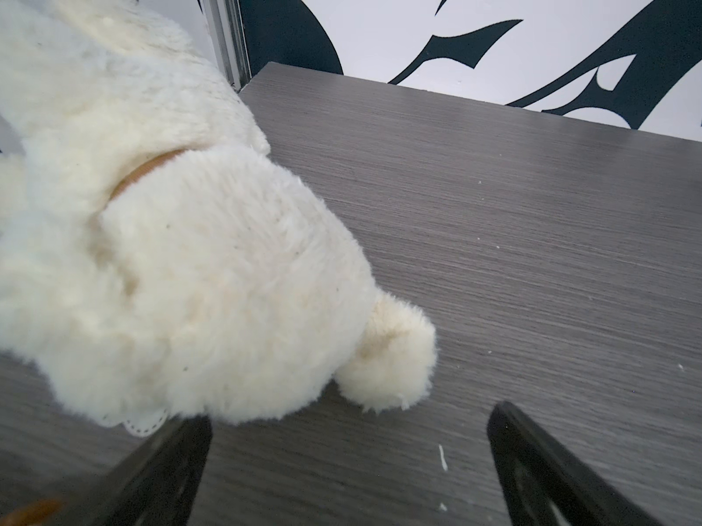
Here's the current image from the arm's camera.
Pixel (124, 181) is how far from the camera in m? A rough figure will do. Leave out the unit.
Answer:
0.11
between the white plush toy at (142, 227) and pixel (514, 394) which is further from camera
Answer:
pixel (514, 394)
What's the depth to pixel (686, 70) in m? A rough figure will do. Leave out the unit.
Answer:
0.33
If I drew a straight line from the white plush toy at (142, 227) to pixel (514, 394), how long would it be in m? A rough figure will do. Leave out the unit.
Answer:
0.19
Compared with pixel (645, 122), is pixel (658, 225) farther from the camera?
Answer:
no
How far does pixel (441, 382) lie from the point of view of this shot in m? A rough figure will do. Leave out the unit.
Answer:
0.17
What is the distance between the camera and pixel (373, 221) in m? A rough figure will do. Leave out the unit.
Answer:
0.24
